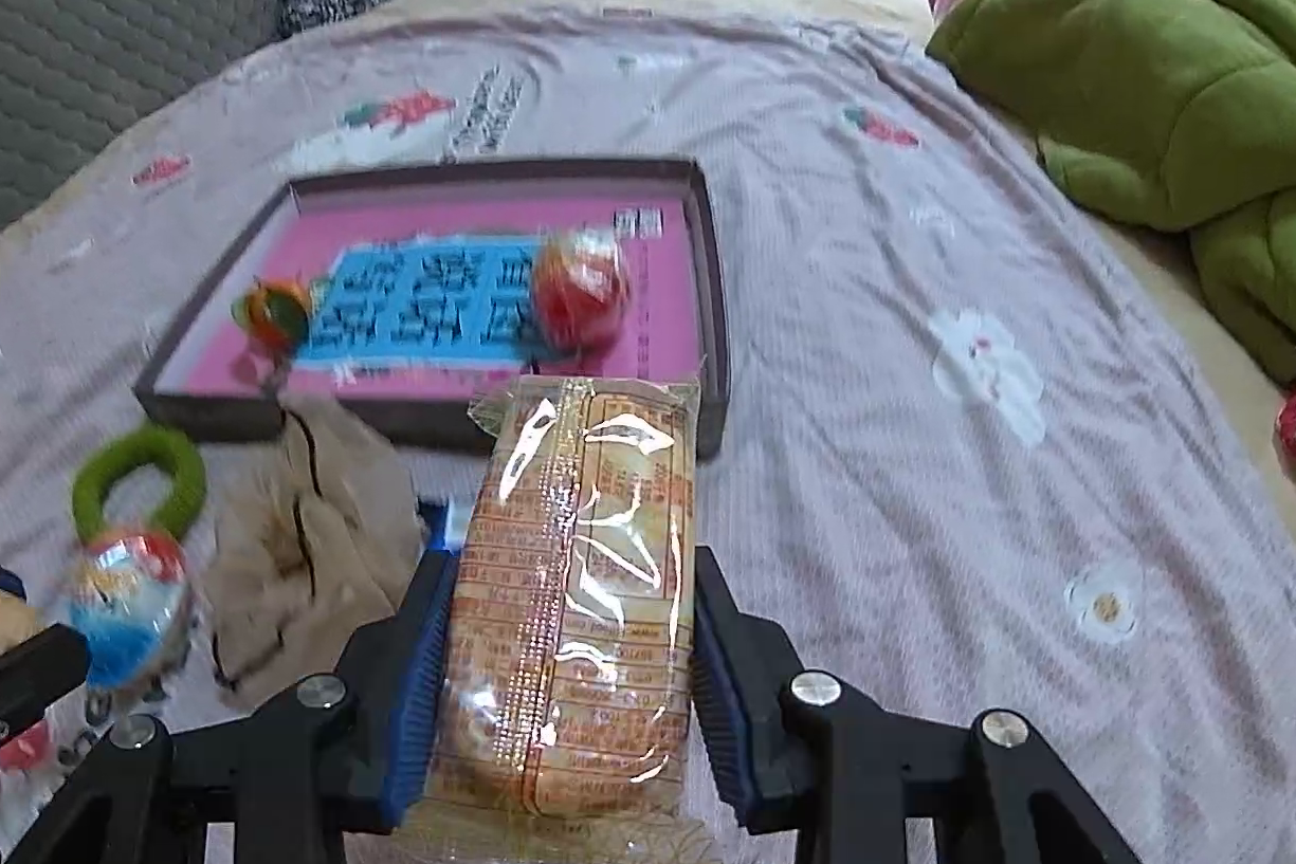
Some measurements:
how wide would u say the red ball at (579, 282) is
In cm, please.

~4.6 centimetres

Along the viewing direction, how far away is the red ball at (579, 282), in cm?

~28.8 centimetres

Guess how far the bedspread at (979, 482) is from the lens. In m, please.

~0.240 metres

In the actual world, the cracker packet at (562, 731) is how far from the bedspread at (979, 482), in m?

~0.237 metres

